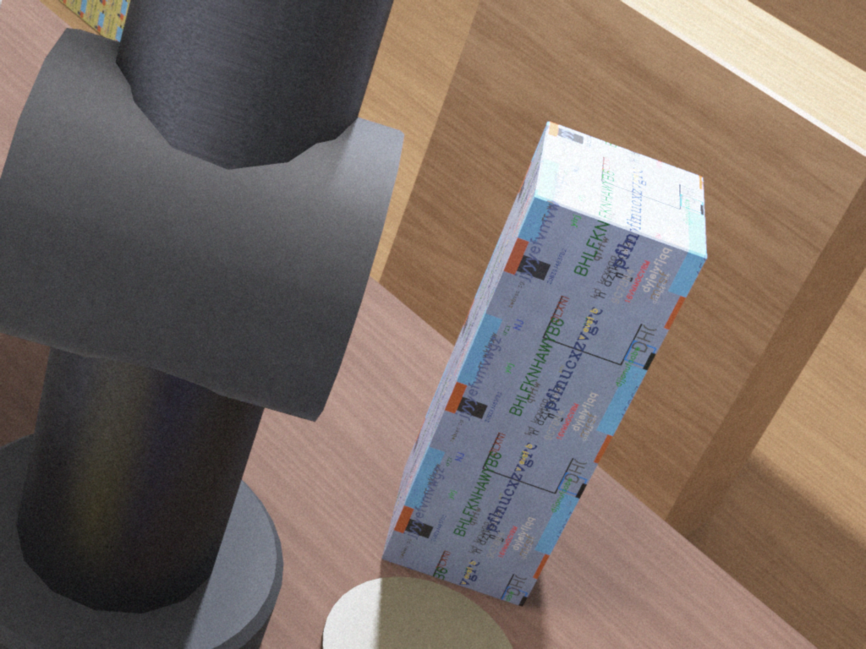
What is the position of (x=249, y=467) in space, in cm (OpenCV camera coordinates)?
(-8.8, 6.9, 64.9)

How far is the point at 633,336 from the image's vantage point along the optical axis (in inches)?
21.24

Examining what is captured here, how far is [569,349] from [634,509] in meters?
0.196

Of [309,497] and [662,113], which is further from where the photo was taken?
[662,113]

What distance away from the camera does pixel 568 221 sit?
51.5cm

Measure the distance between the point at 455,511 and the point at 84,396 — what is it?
7.99 inches

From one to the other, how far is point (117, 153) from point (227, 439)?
0.392ft

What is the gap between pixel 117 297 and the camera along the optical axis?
1.352 feet

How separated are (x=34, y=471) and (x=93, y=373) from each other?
0.237 ft

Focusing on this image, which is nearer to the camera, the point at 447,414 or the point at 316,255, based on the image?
the point at 316,255

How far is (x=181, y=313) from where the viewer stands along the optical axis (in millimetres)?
414

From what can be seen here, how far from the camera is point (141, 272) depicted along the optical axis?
16.10 inches

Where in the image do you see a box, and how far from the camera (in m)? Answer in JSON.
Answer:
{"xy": [547, 361], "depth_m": 0.552}

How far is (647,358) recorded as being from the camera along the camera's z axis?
0.544m

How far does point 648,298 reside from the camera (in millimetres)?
529

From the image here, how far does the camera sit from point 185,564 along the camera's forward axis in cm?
51.2

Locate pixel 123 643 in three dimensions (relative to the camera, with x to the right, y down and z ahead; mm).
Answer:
(-116, 119, 504)
